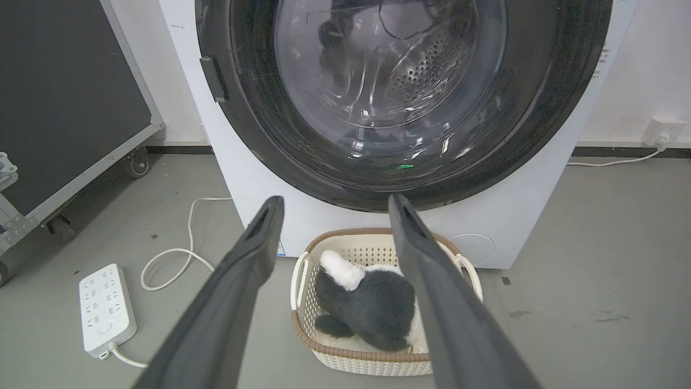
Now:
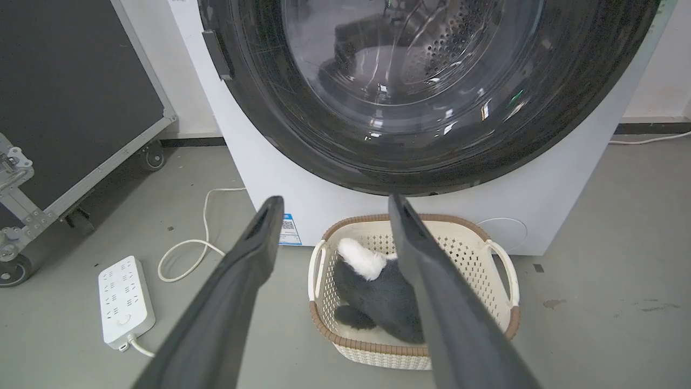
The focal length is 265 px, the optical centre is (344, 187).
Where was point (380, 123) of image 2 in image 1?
[361, 145]
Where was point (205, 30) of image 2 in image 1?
[203, 57]
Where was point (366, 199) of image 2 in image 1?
[347, 214]
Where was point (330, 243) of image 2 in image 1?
[313, 255]
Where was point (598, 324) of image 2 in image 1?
[558, 333]
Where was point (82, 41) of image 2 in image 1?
[73, 49]
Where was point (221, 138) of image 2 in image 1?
[209, 147]
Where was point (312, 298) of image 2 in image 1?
[294, 307]
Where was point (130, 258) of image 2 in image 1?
[113, 266]
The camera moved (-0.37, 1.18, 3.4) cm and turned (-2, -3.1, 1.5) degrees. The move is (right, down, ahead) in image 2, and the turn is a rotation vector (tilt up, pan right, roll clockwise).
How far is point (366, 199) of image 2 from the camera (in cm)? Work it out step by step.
Match in image 1: (347, 214)
Lens distortion: small
Without the rotation = (347, 214) rotated by (2, 3.1, -1.5) degrees = (362, 204)
Shift in y = 204 - 199 = 5 px, too small to triangulate
Estimated depth ≈ 50.4 cm
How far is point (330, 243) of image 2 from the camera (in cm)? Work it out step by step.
Match in image 1: (313, 255)
Lens distortion: small
Without the rotation = (313, 255) rotated by (2, 3.1, -1.5) degrees = (329, 246)
Shift in y = 246 - 243 = 3 px, too small to triangulate
Estimated depth ≈ 49.4 cm
